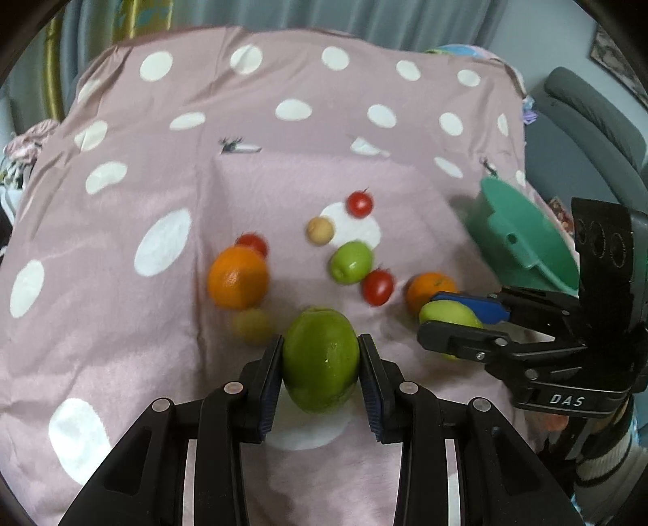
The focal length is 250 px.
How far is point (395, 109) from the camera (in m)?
0.472
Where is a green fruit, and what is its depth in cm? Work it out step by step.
Pixel: (320, 346)
Edges: (282, 360), (359, 360)
Apparent size = 359 − 282 = 77 px
Real size ≈ 3.3 cm
Distance = focal length × real size / apparent size = 250 × 3.3 / 77 = 10.7 cm
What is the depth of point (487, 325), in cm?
17.8
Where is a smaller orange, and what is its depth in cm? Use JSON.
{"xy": [428, 283], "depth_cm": 19.6}
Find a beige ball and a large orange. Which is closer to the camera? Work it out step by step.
Beige ball: at (320, 231), depth ≈ 22.5 cm
Large orange: at (239, 278), depth ≈ 15.8 cm
Depths: 15.8 < 22.5
Answer: large orange
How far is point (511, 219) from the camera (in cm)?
32.0
